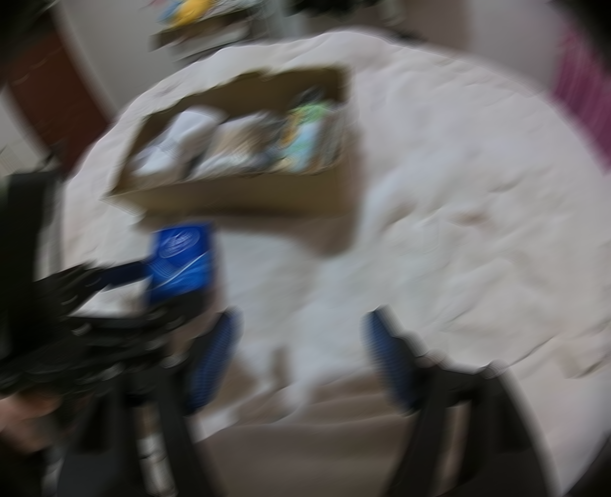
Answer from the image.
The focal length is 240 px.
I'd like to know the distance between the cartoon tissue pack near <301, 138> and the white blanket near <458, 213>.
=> About 15.6 centimeters
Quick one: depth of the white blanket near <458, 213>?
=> About 18.2 centimeters
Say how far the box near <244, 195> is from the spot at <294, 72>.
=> About 12.9 centimeters
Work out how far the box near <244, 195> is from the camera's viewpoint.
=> About 16.6 centimeters
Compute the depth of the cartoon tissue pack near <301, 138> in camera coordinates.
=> About 14.5 centimeters
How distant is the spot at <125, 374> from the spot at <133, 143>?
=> About 26.8 centimeters
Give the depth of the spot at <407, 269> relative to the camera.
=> About 17.2 centimeters
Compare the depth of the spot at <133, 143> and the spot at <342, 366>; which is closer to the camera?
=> The spot at <342, 366>
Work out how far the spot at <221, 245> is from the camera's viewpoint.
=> About 18.9 centimeters
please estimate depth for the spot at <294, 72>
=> About 17.1 centimeters
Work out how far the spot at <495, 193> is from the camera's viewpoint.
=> About 18.4 centimeters
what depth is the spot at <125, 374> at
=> About 6.3 centimeters
